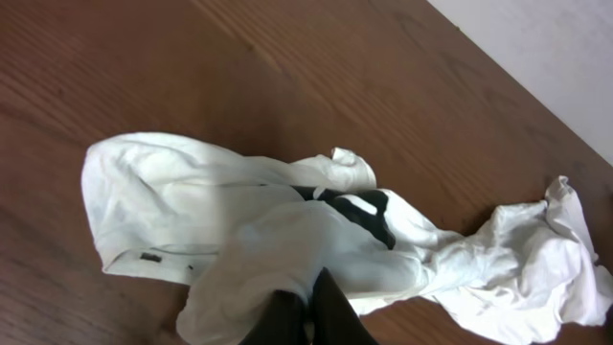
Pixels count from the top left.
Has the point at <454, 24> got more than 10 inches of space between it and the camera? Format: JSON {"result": true}
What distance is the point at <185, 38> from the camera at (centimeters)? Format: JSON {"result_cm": 30.9}
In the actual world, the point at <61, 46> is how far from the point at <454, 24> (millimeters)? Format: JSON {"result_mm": 580}
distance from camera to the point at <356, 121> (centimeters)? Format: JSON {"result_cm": 37.1}
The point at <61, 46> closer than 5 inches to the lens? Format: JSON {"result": false}
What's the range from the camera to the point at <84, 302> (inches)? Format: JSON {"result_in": 8.2}
